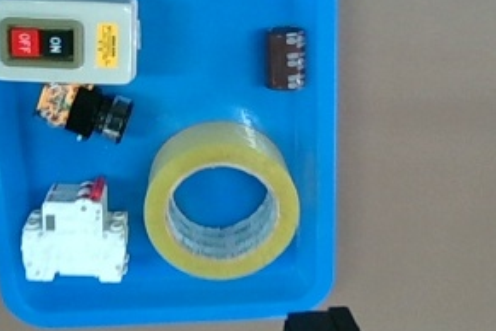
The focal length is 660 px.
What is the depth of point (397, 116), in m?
0.512
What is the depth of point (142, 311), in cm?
52.7
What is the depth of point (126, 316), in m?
0.528
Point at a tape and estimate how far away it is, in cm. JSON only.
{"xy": [230, 251], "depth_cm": 50.0}
